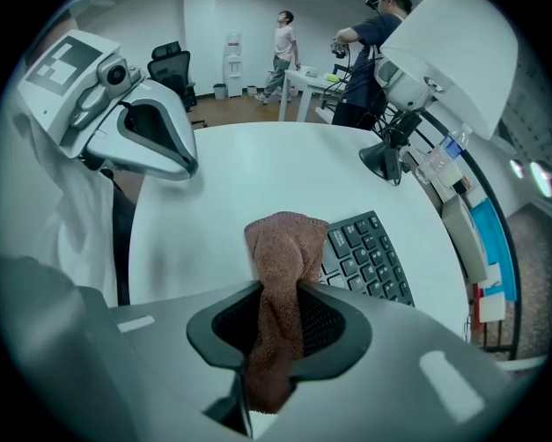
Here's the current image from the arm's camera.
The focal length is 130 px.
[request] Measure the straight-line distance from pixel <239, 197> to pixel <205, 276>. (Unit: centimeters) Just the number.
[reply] 9.6
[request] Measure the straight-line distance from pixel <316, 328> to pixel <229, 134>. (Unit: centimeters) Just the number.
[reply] 30.1
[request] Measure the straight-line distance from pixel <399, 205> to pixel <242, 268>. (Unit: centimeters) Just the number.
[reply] 28.1
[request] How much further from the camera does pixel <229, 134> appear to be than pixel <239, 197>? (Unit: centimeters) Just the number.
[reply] 5.9
